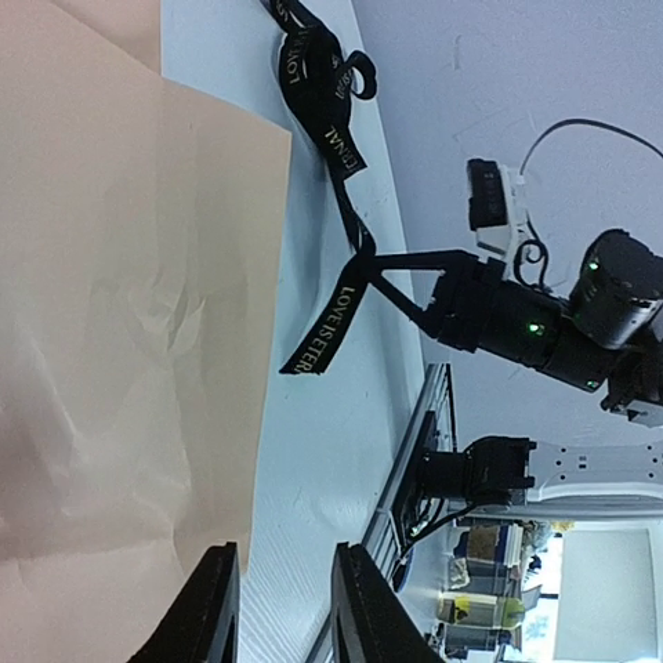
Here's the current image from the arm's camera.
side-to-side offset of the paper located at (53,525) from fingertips 6.0 cm left
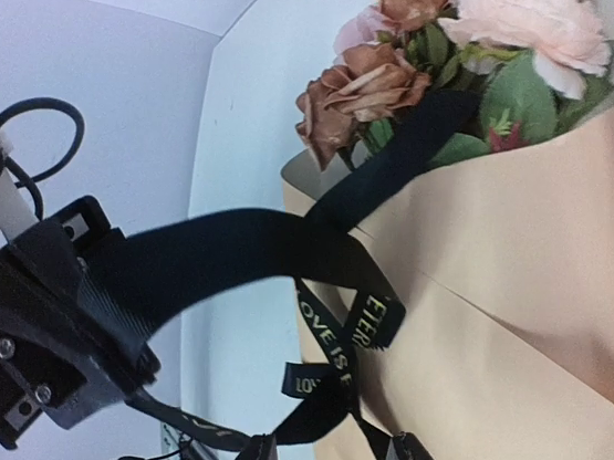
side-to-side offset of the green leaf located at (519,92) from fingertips 7.8 cm right
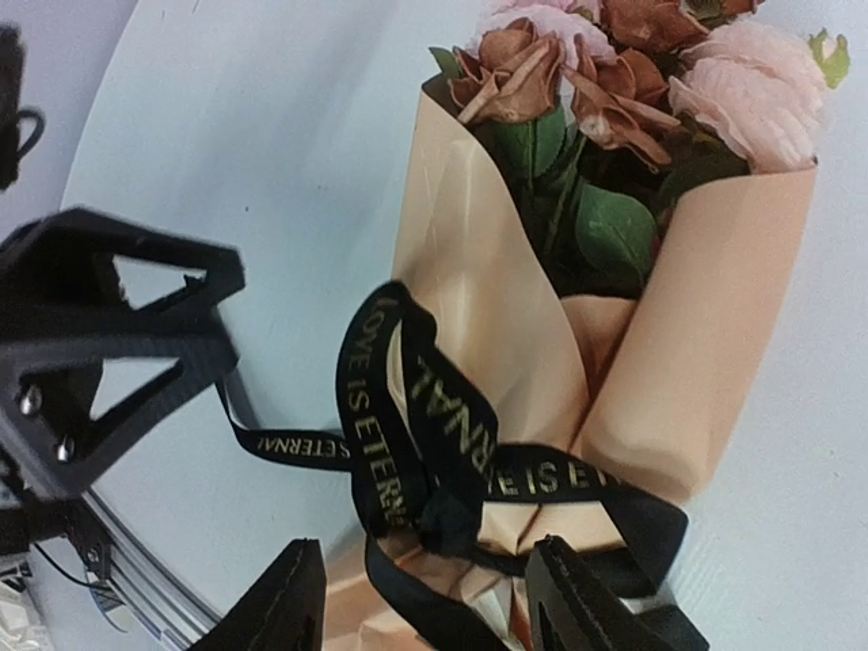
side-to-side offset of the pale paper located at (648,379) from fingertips 7.6 cm right
